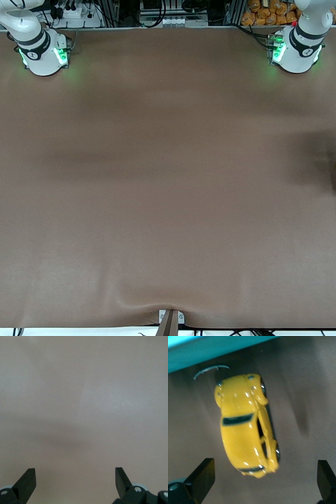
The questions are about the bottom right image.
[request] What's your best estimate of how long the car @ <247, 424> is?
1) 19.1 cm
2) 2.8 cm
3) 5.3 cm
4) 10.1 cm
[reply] 4
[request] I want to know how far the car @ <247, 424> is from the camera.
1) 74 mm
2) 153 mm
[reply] 2
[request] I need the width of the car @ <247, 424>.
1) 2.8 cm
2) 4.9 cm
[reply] 2
